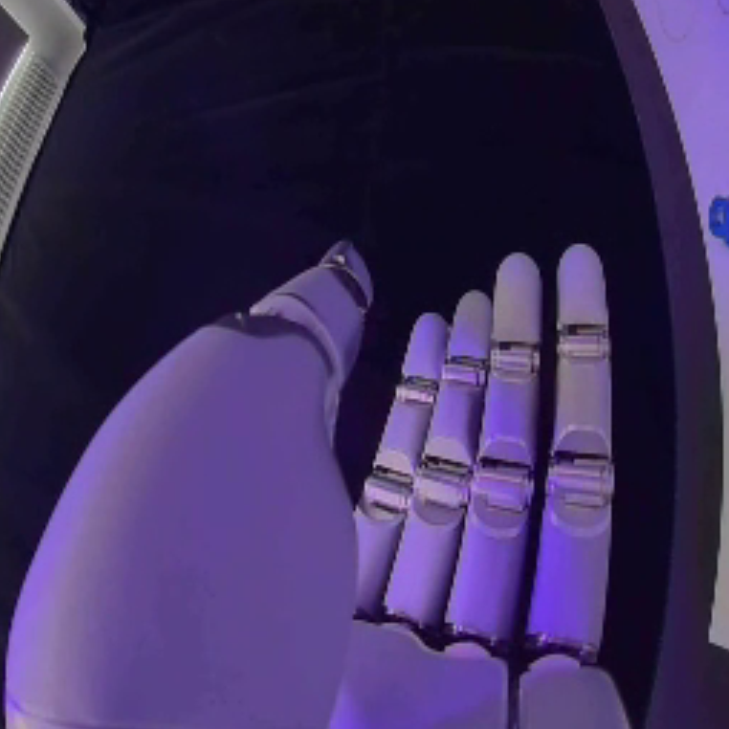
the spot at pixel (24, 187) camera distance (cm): 100
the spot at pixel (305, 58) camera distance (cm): 85
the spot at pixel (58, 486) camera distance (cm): 64
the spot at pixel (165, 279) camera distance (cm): 73
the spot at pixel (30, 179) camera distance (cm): 100
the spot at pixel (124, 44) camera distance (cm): 111
